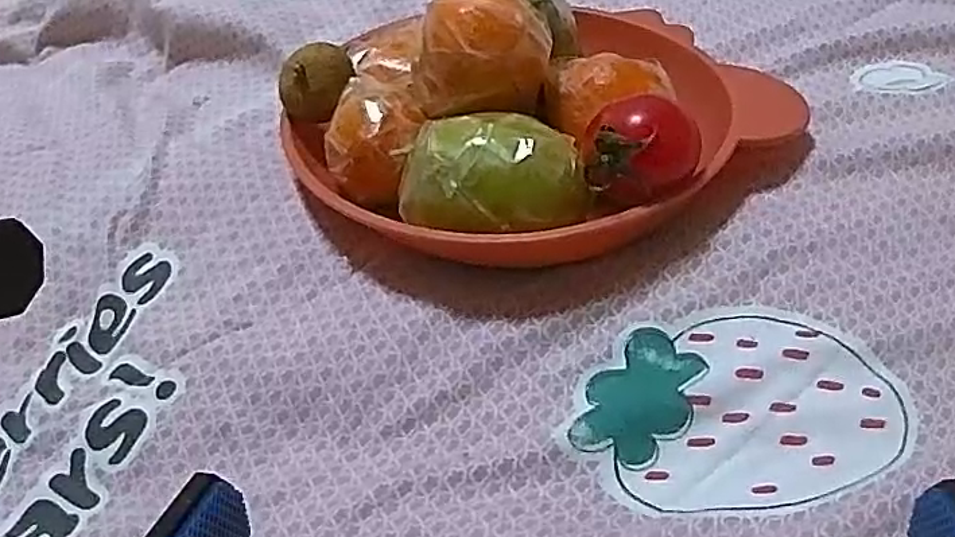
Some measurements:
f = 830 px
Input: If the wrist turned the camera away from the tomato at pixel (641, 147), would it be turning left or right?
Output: Left
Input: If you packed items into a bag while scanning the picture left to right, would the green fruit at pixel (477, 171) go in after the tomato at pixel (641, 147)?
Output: No
